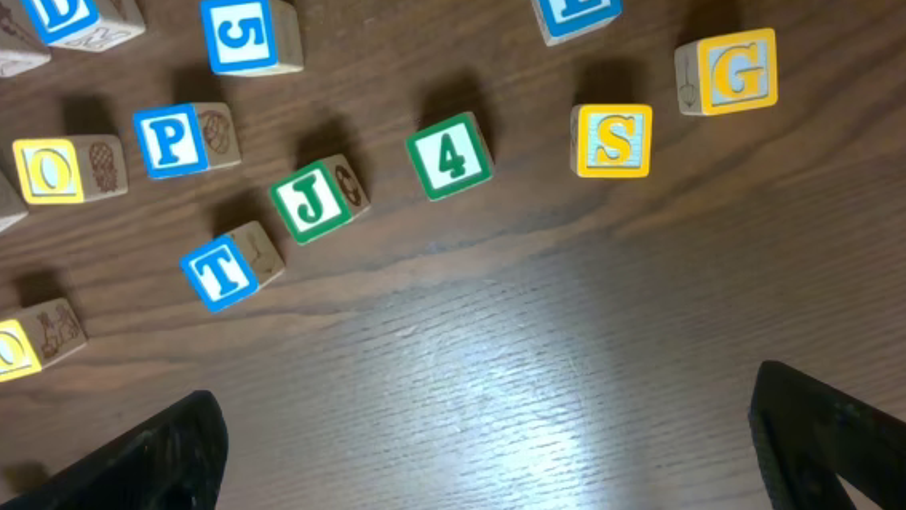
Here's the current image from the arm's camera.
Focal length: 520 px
If the wrist camera were rolled a full turn about its viewing axis before the shot, which side of the yellow cube at (726, 66) would the yellow block at (45, 155) appear on, right or left?
A. right B. left
B
Which side edge of the image does the small wooden cube at (23, 344) manage to be nearer to than the yellow cube at (726, 66), right or left?
A. right B. left
B
Should a stitched panorama frame go on the left or right edge to reveal more space on the yellow block at (45, 155)'s side of the gripper?
A. right B. left
B
A graduated filter darkens the photo progressively toward its top edge. Which of the yellow block at (45, 155) or the small wooden cube at (23, 344) gets darkened more?
A. the small wooden cube B. the yellow block
B
Rotating the picture 90 degrees counterclockwise, which would sit farther right, the yellow cube at (726, 66) or the small wooden cube at (23, 344)?
A. the yellow cube B. the small wooden cube
B
